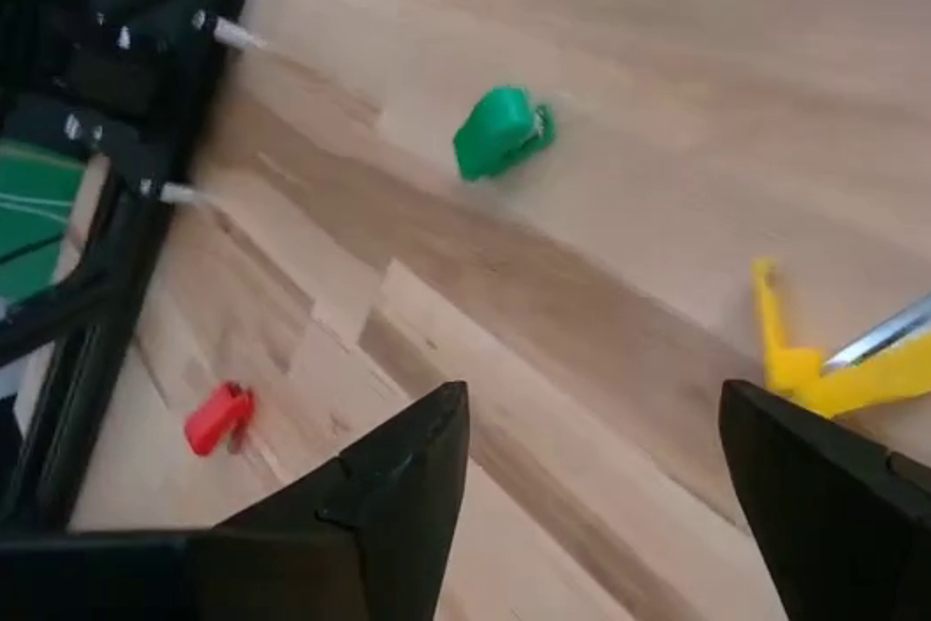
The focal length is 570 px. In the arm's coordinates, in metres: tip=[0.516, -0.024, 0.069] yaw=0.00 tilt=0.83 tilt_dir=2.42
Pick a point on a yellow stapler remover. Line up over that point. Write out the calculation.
Yellow stapler remover: at (916, 350)
Going straight down, the gripper lands at: (741, 397)
Gap right in the picture ~ 0.045 m
Gap up in the picture ~ 0.011 m
Picture right, in the arm's axes = (cos(yaw), sin(yaw)) = (cos(0.00), sin(0.00)) = (1.000, 0.000)
Picture up, in the arm's axes = (-sin(yaw), cos(yaw)) = (0.000, 1.000)
Move = gap right * picture right + gap up * picture up = 0.045 * (1.000, 0.000) + 0.011 * (0.000, 1.000) = (0.045, 0.011) m
Target = tip + move = (0.516, -0.024) + (0.045, 0.011) = (0.561, -0.013) m
Length of the move = sqrt(0.045**2 + 0.011**2) = 0.046 m
Lined up already (within 0.02 m)? 0.046 >= 0.02, so no
